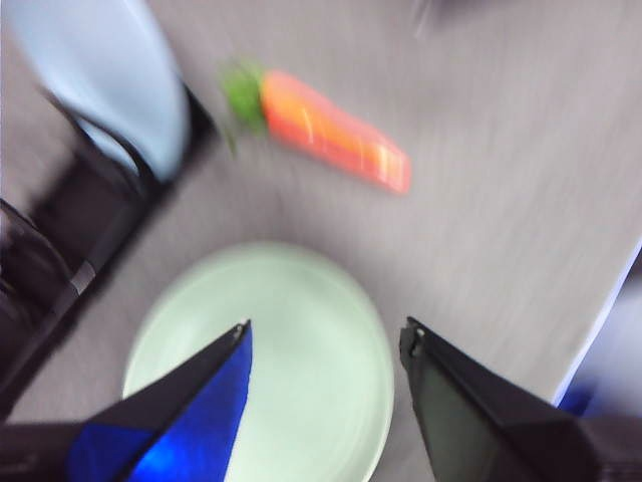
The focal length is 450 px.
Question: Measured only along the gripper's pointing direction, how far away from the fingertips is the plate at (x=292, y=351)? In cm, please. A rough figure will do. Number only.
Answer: 17

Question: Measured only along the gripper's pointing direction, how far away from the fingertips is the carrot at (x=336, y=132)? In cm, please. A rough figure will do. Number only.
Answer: 28

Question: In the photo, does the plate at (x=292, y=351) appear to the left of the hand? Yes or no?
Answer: Yes.

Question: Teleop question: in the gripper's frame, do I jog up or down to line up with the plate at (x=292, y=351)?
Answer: down

